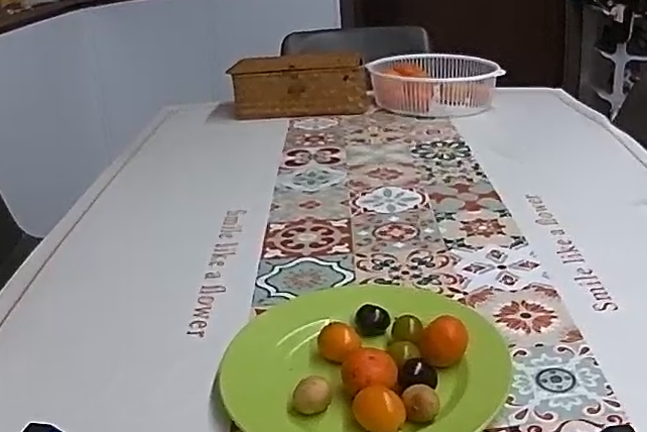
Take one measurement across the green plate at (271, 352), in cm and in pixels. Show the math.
Actual span ≈ 21.8 cm
Opposite edges: (220, 396), (510, 359)
Span in pixels = √((510 - 220)² + (396 - 359)²) = 292 px
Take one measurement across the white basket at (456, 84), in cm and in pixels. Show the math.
Actual span ≈ 23.3 cm
Opposite edges: (372, 85), (495, 85)
Span in pixels = 495 - 372 = 123 px
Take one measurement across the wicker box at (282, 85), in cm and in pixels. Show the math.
Actual span ≈ 24.7 cm
Opposite edges: (234, 88), (363, 82)
Span in pixels = √((363 - 234)² + (88 - 82)²) = 129 px
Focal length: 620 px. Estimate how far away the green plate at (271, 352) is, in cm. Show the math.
Distance from the camera = focal length × actual span / span in pixels = 620 × 21.8 / 292 = 46.3 cm
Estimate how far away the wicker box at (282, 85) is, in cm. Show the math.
Distance from the camera = focal length × actual span / span in pixels = 620 × 24.7 / 129 = 118.7 cm
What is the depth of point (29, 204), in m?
1.563
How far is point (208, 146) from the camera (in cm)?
104.3
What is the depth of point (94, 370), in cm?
50.3
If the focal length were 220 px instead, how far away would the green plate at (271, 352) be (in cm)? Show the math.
Distance from the camera = focal length × actual span / span in pixels = 220 × 21.8 / 292 = 16.4 cm
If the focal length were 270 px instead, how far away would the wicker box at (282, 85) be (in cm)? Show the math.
Distance from the camera = focal length × actual span / span in pixels = 270 × 24.7 / 129 = 51.7 cm
